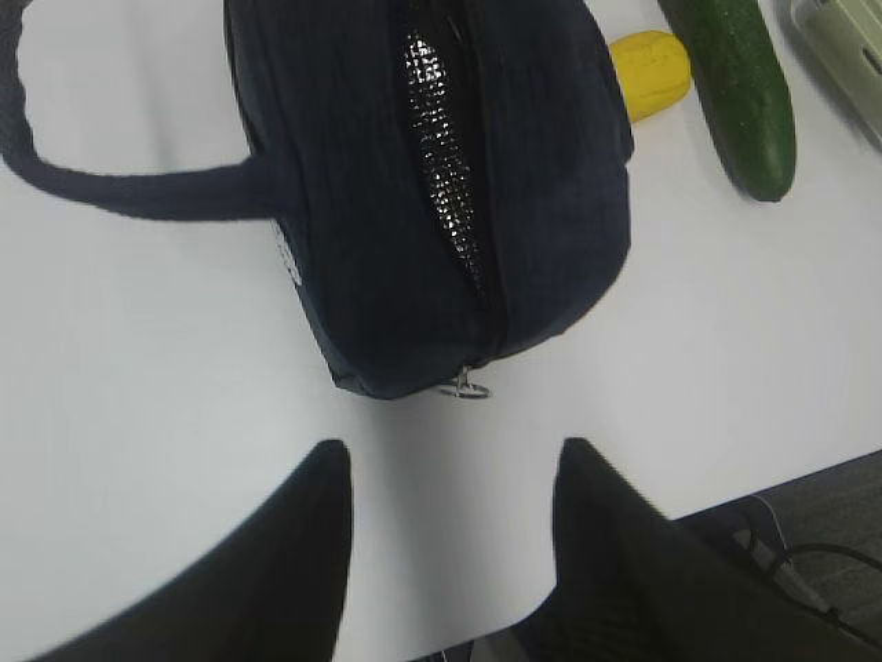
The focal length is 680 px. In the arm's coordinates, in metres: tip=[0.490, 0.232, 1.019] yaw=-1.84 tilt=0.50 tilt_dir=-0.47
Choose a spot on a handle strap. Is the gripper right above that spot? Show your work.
Handle strap: at (230, 192)
Where the gripper would land: (393, 421)
Error right in the image ≈ -0.060 m
Error up in the image ≈ 0.079 m
Image right, in the arm's axes = (cos(yaw), sin(yaw)) = (cos(-1.84), sin(-1.84)) = (-0.266, -0.964)
Image up, in the arm's axes = (-sin(yaw), cos(yaw)) = (0.964, -0.266)
Move = error right × image right + error up × image up = -0.060 × (-0.266, -0.964) + 0.079 × (0.964, -0.266) = (0.092, 0.037) m
Goal = tip + move = (0.490, 0.232) + (0.092, 0.037) = (0.582, 0.269) m
Length of the move = √(0.092² + 0.037²) = 0.099 m
Lined up (within 0.02 m)? 0.099 ≥ 0.02, so no
